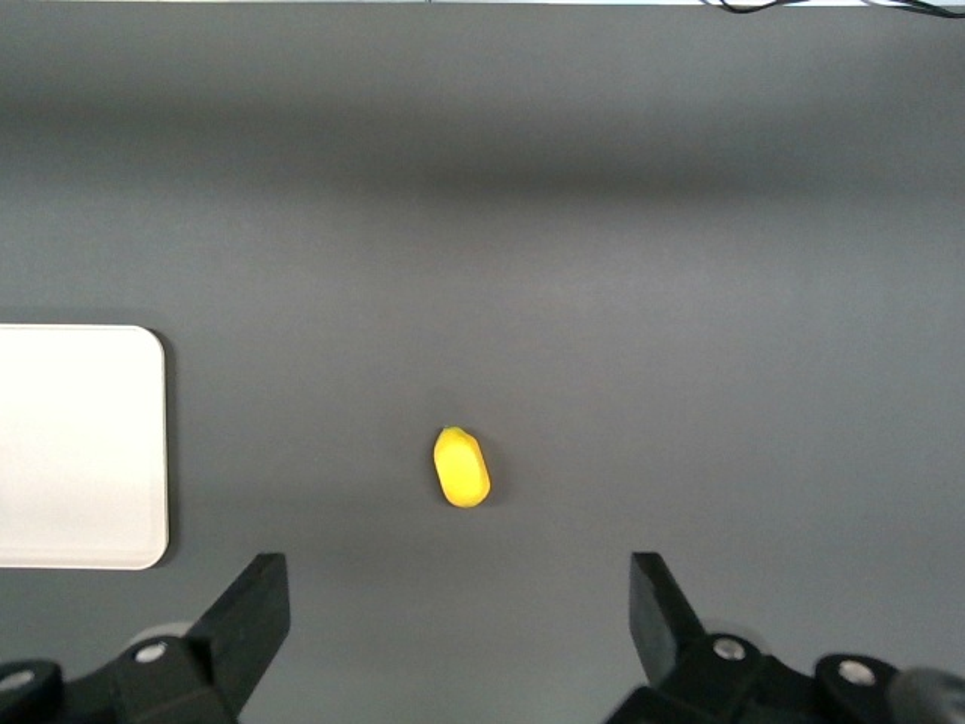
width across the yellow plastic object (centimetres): 4.3
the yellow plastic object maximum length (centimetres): 7.6
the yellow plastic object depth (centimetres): 54.8
